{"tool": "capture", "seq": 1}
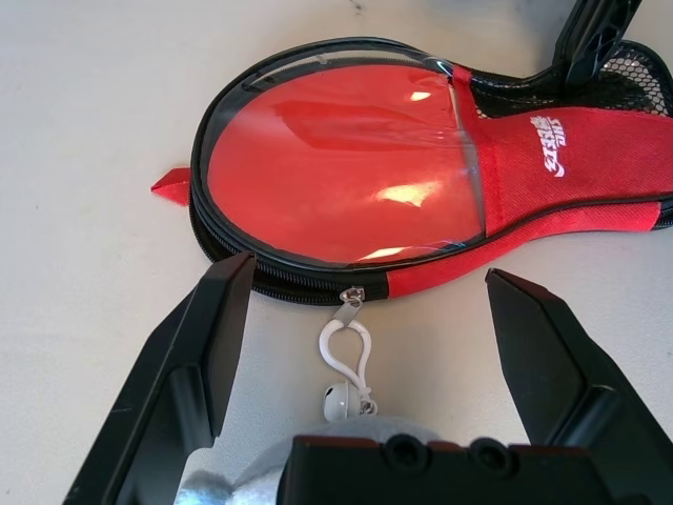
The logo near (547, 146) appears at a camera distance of 220 mm.
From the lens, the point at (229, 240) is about 207 mm away.
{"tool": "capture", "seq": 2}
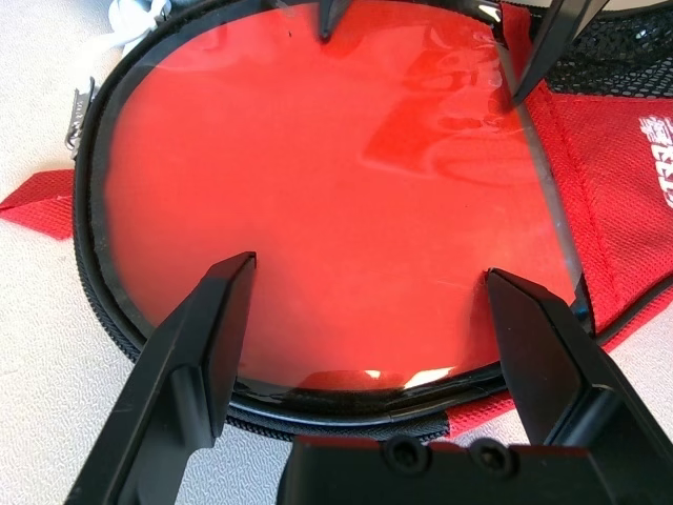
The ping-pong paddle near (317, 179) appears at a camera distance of 145 mm.
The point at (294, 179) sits 145 mm from the camera.
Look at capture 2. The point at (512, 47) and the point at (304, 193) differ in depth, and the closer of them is the point at (304, 193).
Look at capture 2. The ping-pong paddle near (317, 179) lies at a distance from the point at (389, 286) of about 46 mm.
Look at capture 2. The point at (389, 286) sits 130 mm from the camera.
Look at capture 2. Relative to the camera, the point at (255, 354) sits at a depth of 121 mm.
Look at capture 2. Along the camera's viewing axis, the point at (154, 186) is 143 mm out.
